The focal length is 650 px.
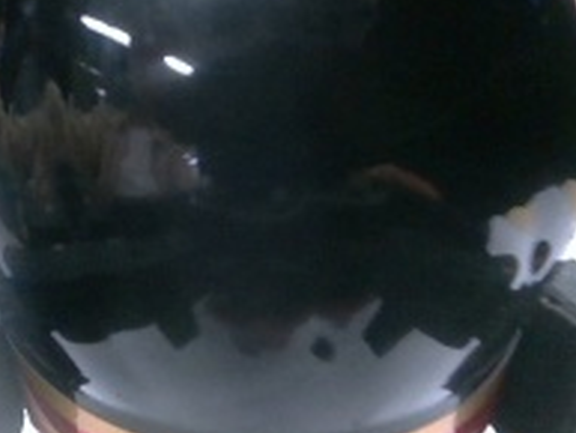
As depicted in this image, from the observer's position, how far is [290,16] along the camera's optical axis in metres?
0.047

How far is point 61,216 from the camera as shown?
0.172 ft

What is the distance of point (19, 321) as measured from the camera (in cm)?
6.4

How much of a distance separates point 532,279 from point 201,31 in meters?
0.039

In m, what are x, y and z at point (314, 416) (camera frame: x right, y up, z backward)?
(0.002, -0.019, -0.062)

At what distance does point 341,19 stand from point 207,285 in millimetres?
23

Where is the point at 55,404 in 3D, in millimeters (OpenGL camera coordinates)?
(-26, -21, -69)

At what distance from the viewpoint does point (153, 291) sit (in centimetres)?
5.3

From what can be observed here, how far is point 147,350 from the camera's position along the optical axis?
2.24 inches

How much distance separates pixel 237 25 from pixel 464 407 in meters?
0.048

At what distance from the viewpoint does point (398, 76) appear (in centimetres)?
4.9

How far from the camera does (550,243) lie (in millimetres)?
63

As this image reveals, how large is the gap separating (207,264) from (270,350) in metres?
0.010

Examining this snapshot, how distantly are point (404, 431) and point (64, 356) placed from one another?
35 millimetres

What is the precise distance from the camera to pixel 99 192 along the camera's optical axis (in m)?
0.050

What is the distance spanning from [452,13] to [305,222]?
18mm

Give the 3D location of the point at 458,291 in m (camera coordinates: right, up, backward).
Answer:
(0.014, -0.006, -0.059)

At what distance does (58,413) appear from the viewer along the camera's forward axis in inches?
2.74
